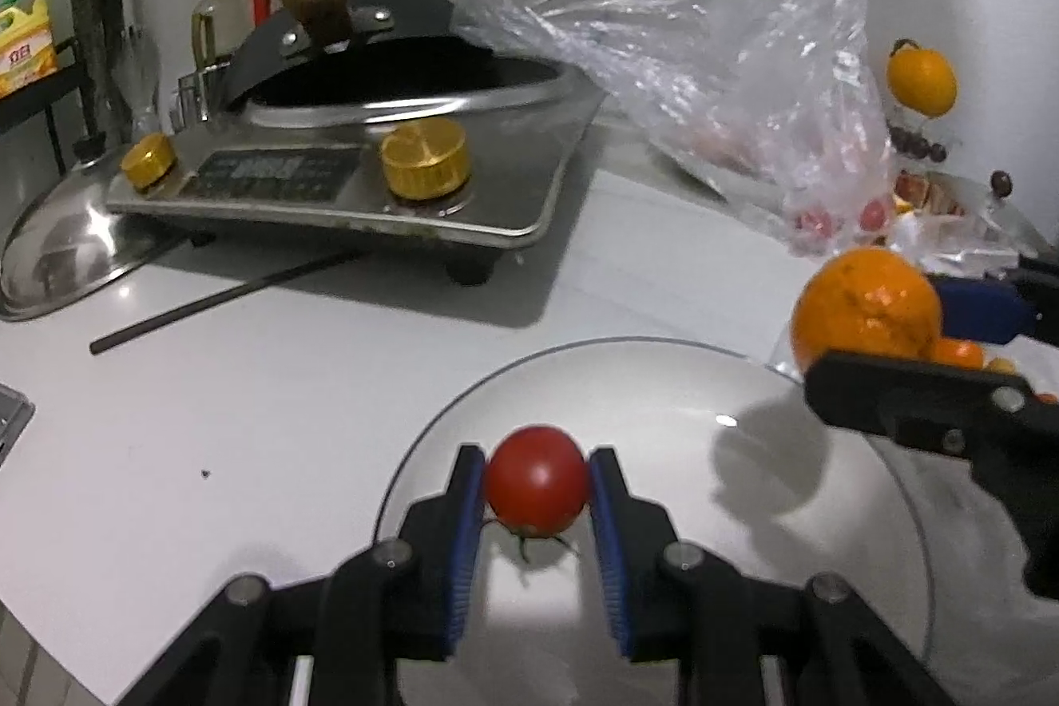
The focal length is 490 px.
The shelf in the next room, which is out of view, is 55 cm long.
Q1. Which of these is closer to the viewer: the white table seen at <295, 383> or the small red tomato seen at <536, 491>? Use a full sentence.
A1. Between the white table seen at <295, 383> and the small red tomato seen at <536, 491>, the one that comes first in depth is the small red tomato.

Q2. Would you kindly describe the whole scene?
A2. A black gripper holds a red tomato over a round, pale plate on a white surface, while another gripper on the right is by an orange fruit. Behind them are a silver appliance with gold-coloured knobs and a dark pan on top, a metal lid and a clear plastic bag. A yellow package is partly visible at the top left.

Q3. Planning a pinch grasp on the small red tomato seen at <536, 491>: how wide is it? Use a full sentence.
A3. To grasp the small red tomato seen at <536, 491>, the gripper must open about 1.0 in.

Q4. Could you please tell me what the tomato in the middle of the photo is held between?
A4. Two black gripper jaws

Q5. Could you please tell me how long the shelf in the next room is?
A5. 55 cm

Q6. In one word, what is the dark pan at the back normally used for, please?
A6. Cooking

